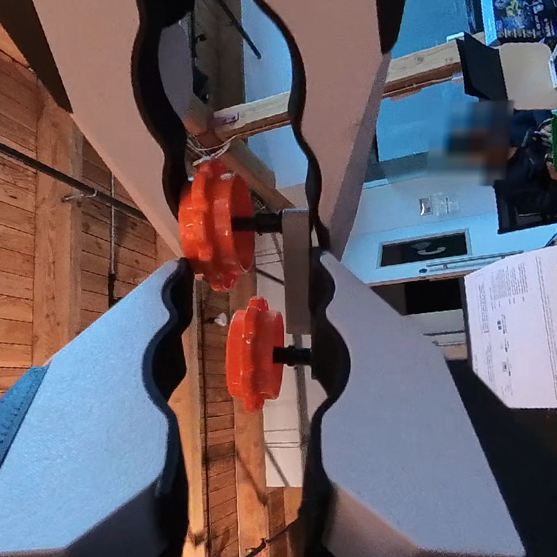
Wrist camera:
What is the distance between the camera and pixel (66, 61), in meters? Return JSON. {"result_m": 0.119}
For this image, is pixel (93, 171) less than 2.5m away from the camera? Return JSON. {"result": false}
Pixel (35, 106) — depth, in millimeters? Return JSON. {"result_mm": 3034}
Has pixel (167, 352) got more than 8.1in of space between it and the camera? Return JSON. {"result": false}
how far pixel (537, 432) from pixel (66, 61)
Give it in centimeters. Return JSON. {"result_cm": 220.9}
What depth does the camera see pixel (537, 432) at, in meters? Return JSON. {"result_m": 1.962}
